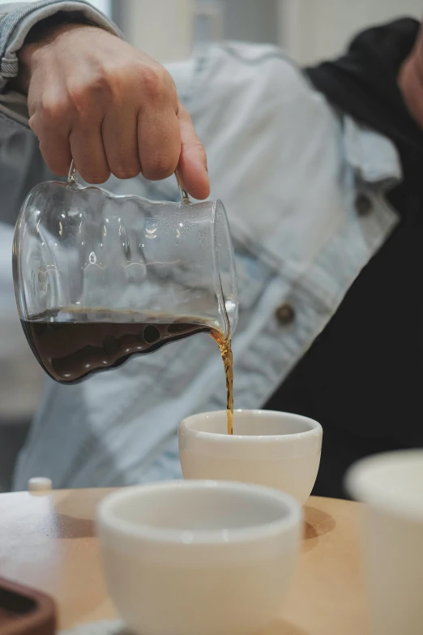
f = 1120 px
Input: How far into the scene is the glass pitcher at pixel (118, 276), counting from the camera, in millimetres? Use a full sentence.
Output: From where the picture was taken, the glass pitcher at pixel (118, 276) is about 649 mm away.
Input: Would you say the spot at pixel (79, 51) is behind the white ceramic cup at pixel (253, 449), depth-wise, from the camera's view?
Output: yes
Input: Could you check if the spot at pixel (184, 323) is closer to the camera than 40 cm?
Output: no
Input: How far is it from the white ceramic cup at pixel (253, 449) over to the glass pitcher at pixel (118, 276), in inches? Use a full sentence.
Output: The distance separating the white ceramic cup at pixel (253, 449) and the glass pitcher at pixel (118, 276) is roughly 5.2 in.
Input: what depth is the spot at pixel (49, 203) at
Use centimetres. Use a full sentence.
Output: The estimated depth of the spot at pixel (49, 203) from the camera is 66.3 cm.
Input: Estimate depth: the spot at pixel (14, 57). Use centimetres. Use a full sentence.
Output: The spot at pixel (14, 57) is at a depth of 74.7 cm.
